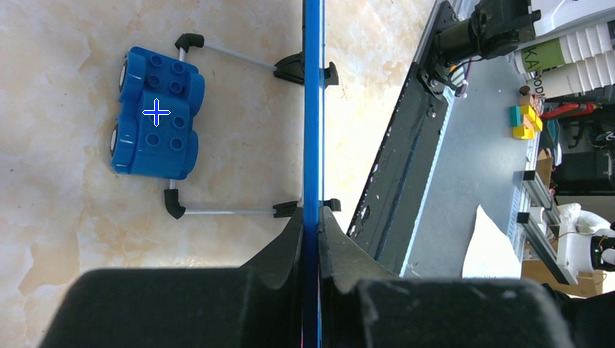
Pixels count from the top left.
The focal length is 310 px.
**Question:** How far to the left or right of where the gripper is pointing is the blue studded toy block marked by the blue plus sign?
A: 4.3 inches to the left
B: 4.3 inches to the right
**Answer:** A

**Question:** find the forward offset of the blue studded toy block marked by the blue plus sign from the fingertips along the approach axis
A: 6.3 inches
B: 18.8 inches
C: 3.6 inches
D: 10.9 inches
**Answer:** C

